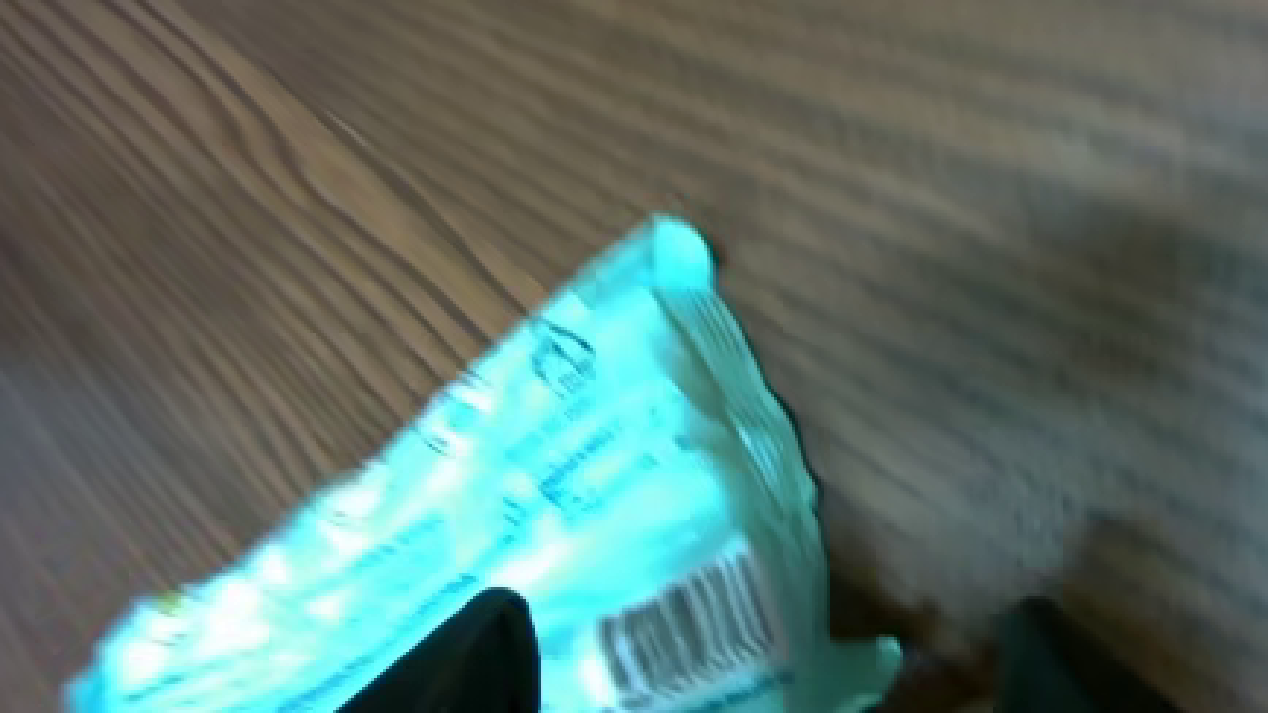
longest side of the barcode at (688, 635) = 2.4 centimeters
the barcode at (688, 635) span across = 1.3 centimeters
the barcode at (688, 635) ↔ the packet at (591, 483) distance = 2.5 centimeters
